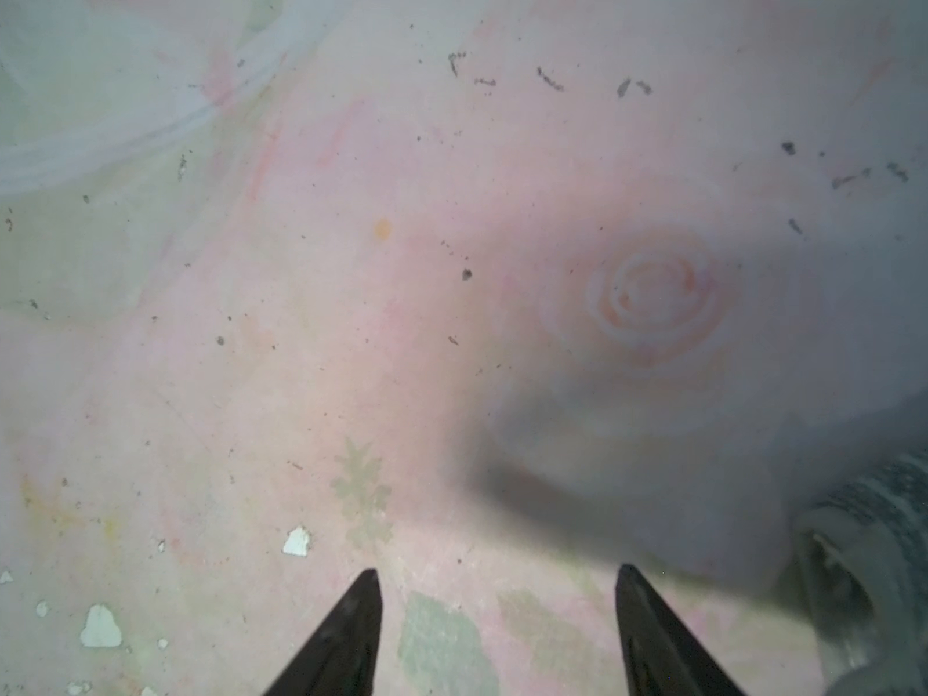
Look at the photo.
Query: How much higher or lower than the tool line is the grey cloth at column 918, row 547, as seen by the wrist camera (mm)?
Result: 11 up
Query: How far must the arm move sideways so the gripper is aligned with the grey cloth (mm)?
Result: 99 to the right
